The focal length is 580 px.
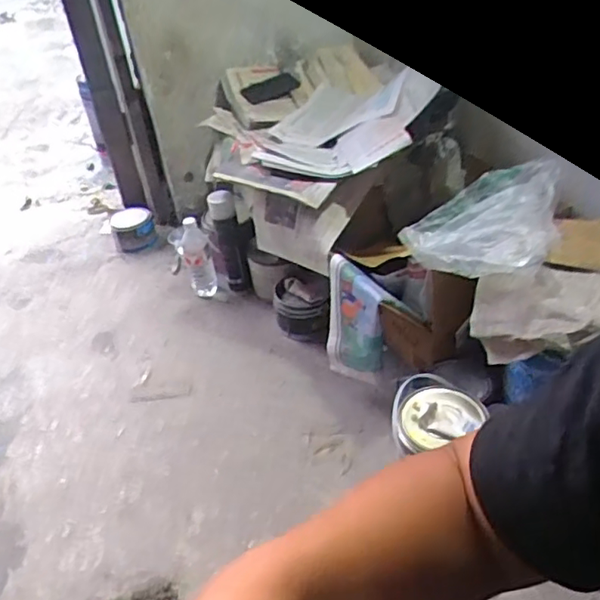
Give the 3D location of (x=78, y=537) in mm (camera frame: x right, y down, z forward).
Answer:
(-396, 425, 1047)

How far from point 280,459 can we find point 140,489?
0.273 metres

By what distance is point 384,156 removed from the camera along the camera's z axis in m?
1.250

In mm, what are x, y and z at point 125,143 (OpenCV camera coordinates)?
(-503, -448, 1681)

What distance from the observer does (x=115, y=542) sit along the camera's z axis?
1.036 meters

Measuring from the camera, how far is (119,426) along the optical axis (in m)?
1.256

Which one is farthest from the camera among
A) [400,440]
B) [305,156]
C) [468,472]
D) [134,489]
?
[305,156]

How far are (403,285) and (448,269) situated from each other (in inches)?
6.99

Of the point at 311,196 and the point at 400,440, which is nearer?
the point at 400,440

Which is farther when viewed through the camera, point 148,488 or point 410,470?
point 148,488

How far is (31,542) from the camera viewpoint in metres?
1.065

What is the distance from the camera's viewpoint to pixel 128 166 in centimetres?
178.3

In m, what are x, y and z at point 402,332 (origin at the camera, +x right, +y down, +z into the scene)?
(0.216, 0.068, 1.233)

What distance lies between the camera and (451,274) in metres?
1.025

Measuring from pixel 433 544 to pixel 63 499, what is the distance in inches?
38.67

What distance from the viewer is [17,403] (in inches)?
53.38

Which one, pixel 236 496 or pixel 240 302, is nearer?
pixel 236 496

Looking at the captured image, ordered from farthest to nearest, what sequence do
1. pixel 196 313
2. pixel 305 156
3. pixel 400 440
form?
pixel 196 313
pixel 305 156
pixel 400 440

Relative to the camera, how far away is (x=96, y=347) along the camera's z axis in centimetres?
145.3

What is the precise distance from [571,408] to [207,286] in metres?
1.335

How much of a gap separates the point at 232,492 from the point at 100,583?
258mm

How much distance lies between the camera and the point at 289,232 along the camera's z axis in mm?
1270

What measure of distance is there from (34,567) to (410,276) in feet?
2.849
